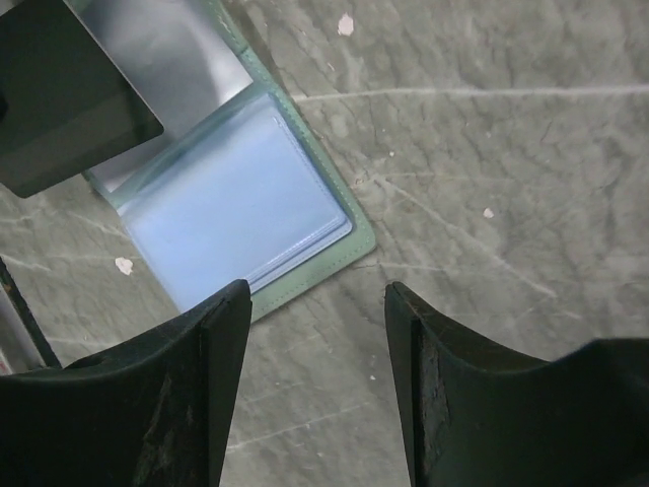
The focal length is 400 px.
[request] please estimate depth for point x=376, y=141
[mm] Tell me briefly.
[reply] Point x=376, y=141 lies at roughly 171mm from the camera.
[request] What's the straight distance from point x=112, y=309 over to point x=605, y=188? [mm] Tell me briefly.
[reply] As the crow flies, point x=112, y=309 to point x=605, y=188 is 245mm.
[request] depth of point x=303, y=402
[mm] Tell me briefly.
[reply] Point x=303, y=402 has a depth from the camera of 207mm.
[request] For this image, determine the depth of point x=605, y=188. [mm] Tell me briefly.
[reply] In this image, the depth of point x=605, y=188 is roughly 158mm.
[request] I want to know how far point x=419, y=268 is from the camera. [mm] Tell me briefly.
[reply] From the lens, point x=419, y=268 is about 180mm away.
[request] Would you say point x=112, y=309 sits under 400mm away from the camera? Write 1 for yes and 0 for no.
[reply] 1
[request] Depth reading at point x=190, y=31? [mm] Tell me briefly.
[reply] The distance between the lens and point x=190, y=31 is 175mm.
